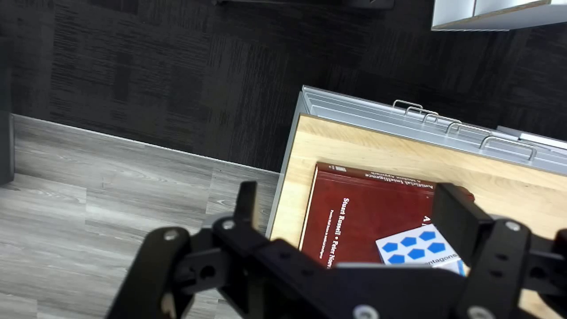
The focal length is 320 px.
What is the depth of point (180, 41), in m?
1.285
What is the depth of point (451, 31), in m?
1.264
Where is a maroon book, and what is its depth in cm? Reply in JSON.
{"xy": [369, 205], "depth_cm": 49.4}
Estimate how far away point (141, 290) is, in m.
0.084
